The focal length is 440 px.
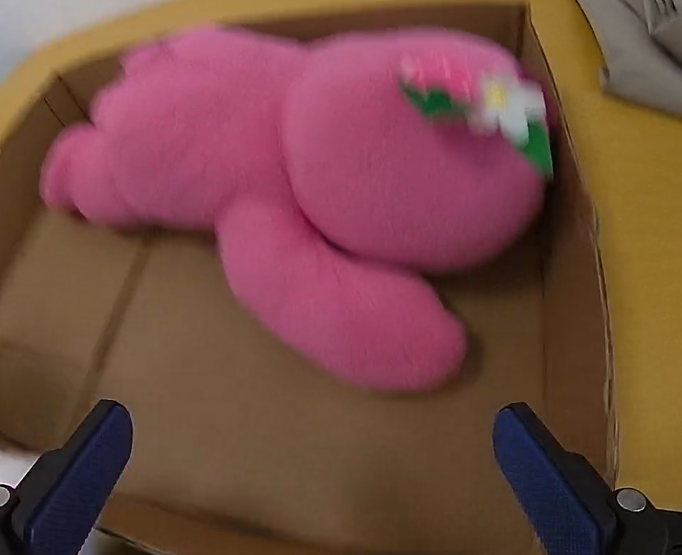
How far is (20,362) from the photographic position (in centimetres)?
25.7

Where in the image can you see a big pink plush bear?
[319,156]

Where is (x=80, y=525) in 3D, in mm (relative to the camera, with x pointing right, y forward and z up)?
(-53, 69, -52)

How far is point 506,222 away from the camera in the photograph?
0.193 m

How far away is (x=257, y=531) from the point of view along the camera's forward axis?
0.186 metres

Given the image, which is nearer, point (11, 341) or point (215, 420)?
point (215, 420)

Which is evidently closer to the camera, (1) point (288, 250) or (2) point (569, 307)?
(2) point (569, 307)

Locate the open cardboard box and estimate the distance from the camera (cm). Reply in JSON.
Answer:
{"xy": [247, 427], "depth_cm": 21.5}

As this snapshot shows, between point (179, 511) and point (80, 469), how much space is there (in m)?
0.148

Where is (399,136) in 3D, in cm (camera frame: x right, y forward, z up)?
(2.6, 18.3, 6.1)

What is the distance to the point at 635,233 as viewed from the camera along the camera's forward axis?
0.244 metres

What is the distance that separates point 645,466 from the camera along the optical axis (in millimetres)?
171

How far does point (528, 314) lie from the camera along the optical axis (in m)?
0.224

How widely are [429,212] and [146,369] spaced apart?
18.4cm

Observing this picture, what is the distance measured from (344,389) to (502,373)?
81 millimetres

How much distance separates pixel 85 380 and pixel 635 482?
324mm

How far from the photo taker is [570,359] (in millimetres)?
172

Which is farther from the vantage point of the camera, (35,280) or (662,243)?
(35,280)

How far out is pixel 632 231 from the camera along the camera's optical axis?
24.5 cm
